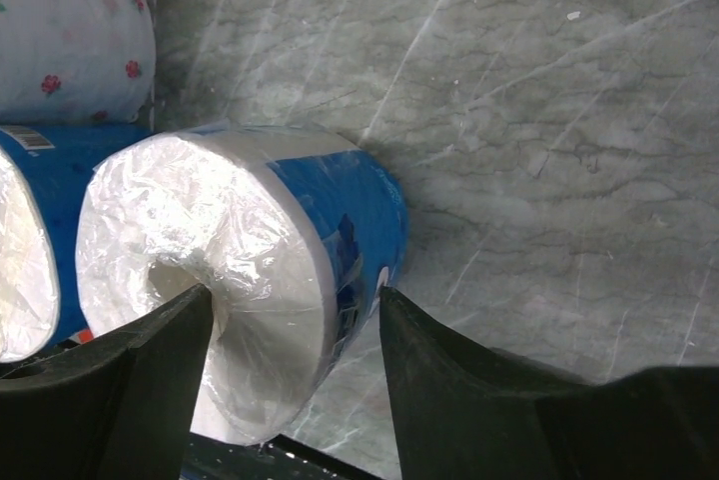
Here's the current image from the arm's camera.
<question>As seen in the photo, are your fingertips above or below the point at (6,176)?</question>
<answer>below</answer>
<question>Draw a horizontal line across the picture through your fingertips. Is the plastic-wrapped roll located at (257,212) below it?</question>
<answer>no</answer>
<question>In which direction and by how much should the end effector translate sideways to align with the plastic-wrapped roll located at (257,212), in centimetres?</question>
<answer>left: 1.0 cm</answer>
